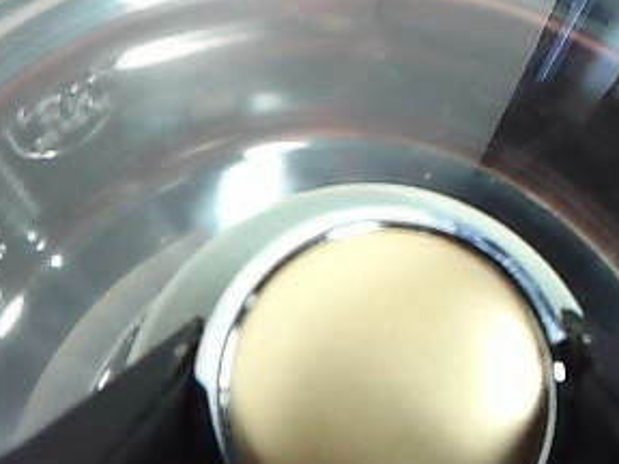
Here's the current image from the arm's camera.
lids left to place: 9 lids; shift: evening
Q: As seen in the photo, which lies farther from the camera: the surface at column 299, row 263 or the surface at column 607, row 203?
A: The surface at column 607, row 203.
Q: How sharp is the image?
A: Rather soft and slightly blurry
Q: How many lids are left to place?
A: There are 9 lids left to place.
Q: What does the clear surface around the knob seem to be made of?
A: Glass or clear plastic
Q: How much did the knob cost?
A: I can't tell the knob's price from a photo.
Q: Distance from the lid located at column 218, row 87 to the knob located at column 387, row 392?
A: Roughly 0.129 metres.
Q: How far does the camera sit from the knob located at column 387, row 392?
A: Roughly 0.105 metres.
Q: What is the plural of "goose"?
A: The plural of "goose" is "geese".
